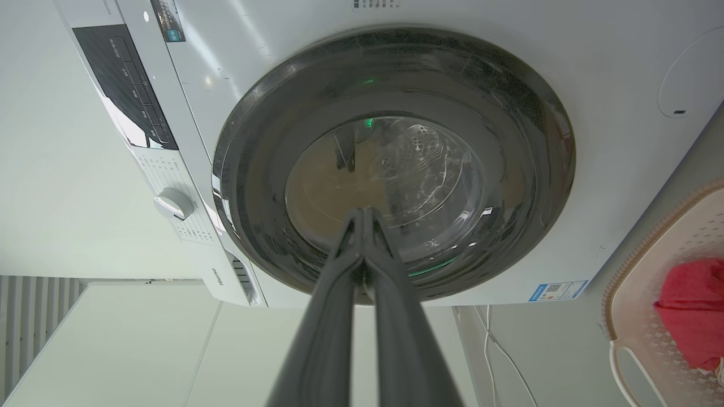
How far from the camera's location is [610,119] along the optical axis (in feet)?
1.206

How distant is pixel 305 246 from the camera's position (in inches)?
19.02

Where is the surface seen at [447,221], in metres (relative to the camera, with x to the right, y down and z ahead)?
(0.155, 0.038, 0.496)

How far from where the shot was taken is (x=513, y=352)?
3.176ft

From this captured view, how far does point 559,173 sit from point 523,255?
161mm

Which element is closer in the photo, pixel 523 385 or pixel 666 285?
pixel 666 285

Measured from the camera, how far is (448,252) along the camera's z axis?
1.671ft

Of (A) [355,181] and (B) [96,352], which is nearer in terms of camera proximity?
(A) [355,181]

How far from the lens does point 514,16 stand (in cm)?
29.2

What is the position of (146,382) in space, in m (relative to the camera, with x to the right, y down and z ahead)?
(-0.999, 0.858, 1.258)

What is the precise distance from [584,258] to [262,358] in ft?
4.498

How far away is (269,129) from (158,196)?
26.7cm

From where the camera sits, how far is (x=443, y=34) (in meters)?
0.279

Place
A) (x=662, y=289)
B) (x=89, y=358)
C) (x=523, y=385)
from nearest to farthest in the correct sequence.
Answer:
1. (x=662, y=289)
2. (x=523, y=385)
3. (x=89, y=358)

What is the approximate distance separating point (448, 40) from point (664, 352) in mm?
538

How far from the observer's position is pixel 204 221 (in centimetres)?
46.9

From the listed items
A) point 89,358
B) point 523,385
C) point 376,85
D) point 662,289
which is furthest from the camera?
point 89,358

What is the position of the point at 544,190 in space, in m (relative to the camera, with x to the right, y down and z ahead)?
(0.255, -0.014, 0.381)

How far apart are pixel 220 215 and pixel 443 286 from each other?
0.408 meters

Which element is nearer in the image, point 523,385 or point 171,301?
point 523,385

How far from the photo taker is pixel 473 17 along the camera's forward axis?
0.290 metres

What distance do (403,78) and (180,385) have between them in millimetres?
1632

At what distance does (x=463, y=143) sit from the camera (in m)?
0.365
